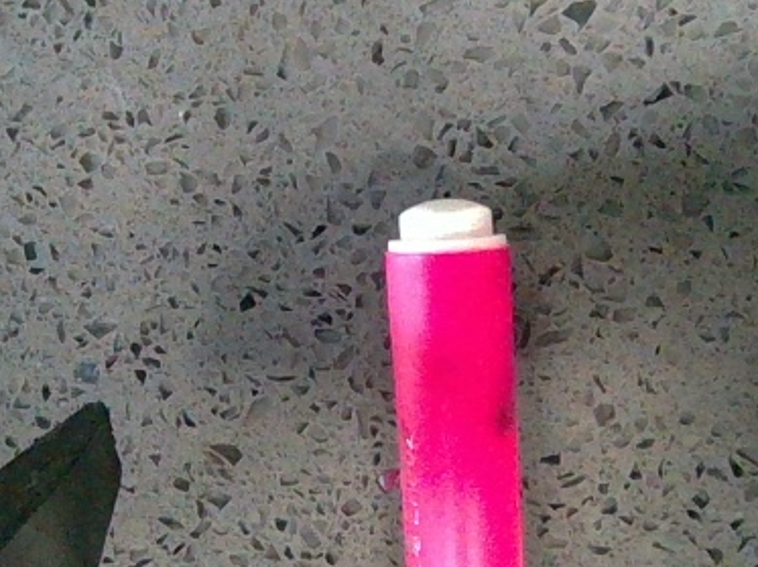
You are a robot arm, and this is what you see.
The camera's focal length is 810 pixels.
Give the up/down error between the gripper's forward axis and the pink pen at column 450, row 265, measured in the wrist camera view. Up: 21 millimeters.
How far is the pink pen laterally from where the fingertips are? Right: 2 millimeters.
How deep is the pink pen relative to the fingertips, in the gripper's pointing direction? 6 millimeters.
